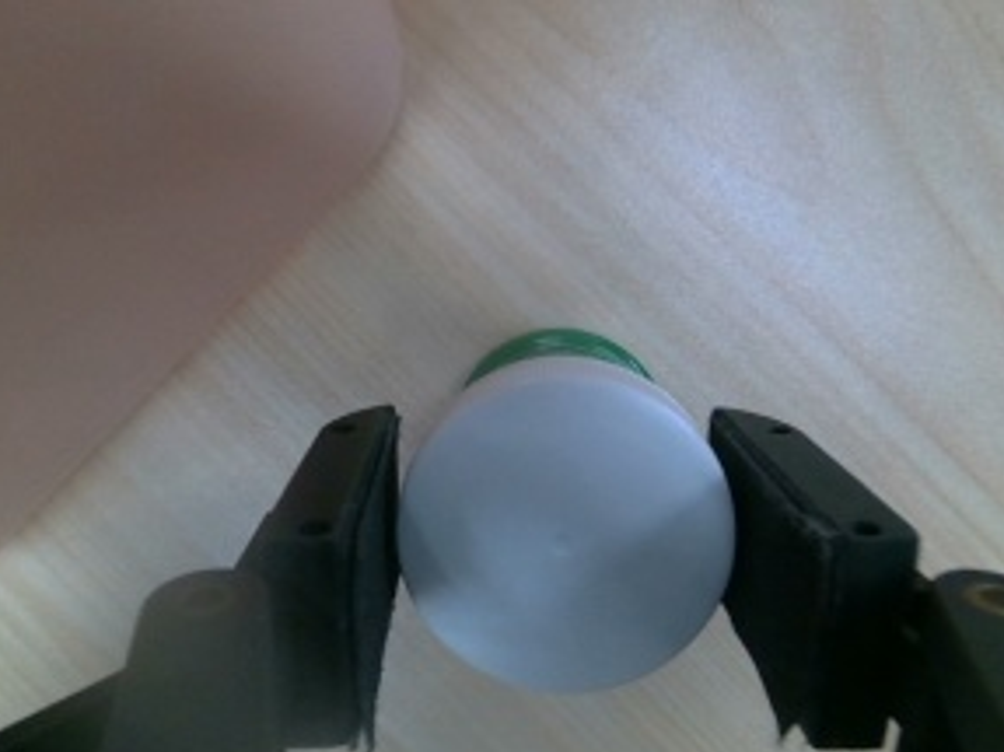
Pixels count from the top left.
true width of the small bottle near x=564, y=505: 1.5 inches
